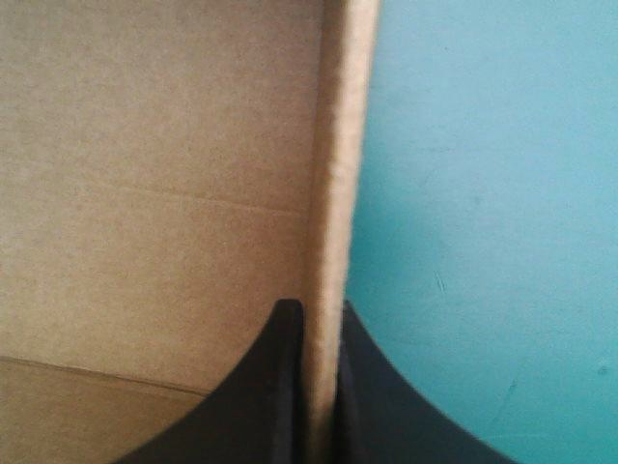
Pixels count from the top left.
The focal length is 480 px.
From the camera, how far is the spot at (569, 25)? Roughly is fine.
7 in

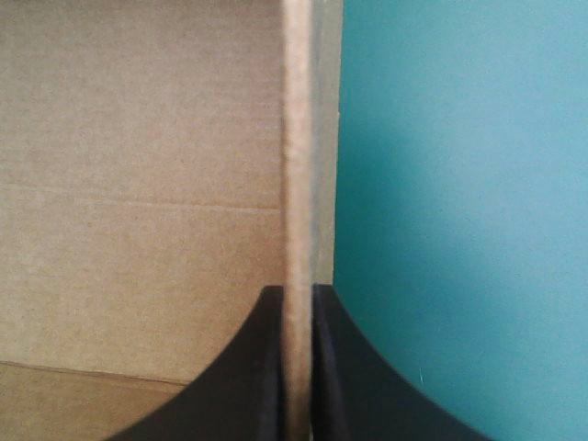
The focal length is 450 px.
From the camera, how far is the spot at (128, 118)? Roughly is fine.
7 in

